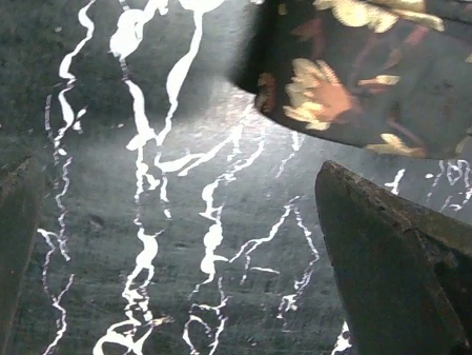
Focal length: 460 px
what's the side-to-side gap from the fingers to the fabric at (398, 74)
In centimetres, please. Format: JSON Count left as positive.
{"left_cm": -7.9}
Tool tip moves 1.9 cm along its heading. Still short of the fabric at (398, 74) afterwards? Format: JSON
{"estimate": true}
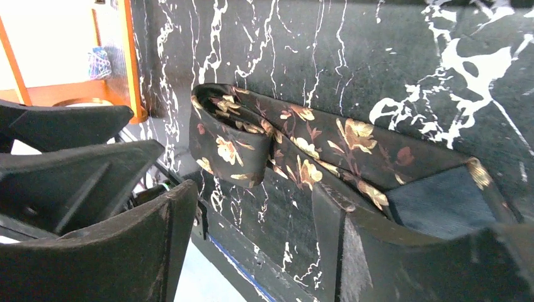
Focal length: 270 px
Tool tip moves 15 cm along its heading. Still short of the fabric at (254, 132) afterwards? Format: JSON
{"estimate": false}
